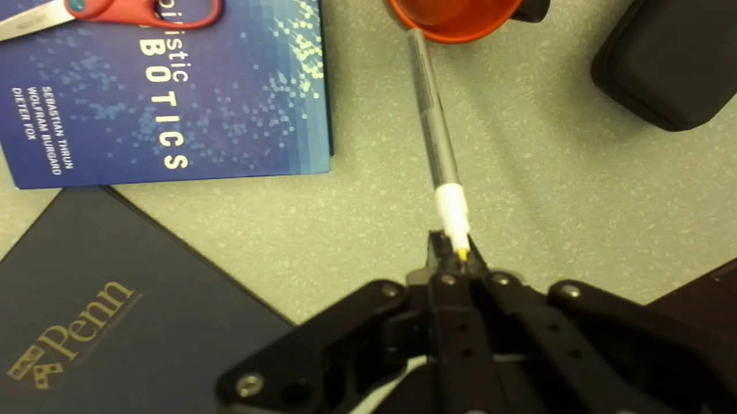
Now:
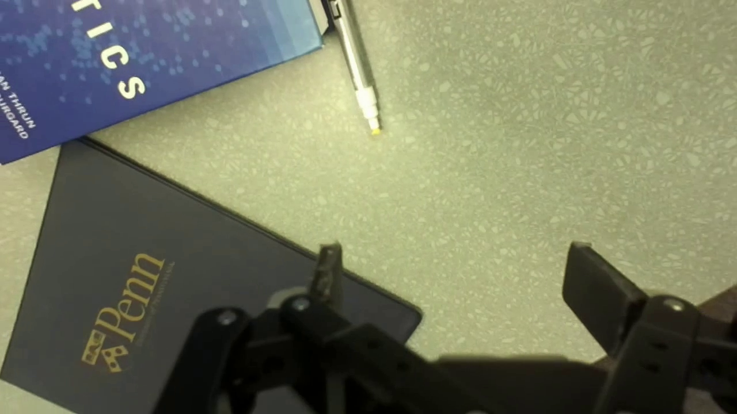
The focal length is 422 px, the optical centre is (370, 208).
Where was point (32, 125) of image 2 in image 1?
[70, 167]
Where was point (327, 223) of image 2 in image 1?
[284, 282]
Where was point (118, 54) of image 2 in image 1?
[175, 138]
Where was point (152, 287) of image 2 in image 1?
[112, 313]
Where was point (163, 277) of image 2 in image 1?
[127, 305]
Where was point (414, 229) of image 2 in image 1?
hidden
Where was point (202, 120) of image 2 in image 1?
[209, 188]
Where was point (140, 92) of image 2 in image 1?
[182, 166]
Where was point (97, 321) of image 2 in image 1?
[40, 337]
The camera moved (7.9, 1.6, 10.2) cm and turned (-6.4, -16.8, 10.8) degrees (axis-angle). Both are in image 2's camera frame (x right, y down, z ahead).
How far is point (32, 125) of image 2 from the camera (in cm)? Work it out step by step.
Same point in image 1: (70, 167)
Lens distortion: small
Without the rotation = (70, 167) rotated by (6.4, 16.8, -10.8) degrees = (220, 167)
Shift in x = 220 - 32 = 188 px
Pixels from centre = 220 - 370 = -150 px
Depth = (focal length * move right - pixels from centre * move ahead) / shift = (422 * 7.9 - (-150) * 10.2) / 188 = (3333.8 - (-1530)) / 188 = 4863.8 / 188 = 25.9 cm
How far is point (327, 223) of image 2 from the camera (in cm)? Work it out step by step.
Same point in image 1: (284, 282)
Lens distortion: small
Without the rotation = (284, 282) rotated by (6.4, 16.8, -10.8) degrees = (419, 236)
Shift in x = 419 - 327 = 92 px
Pixels from centre = 419 - 370 = 49 px
Depth = (focal length * move right - pixels from centre * move ahead) / shift = (422 * 7.9 - 49 * 10.2) / 92 = (3333.8 - 499.8) / 92 = 2834 / 92 = 30.8 cm
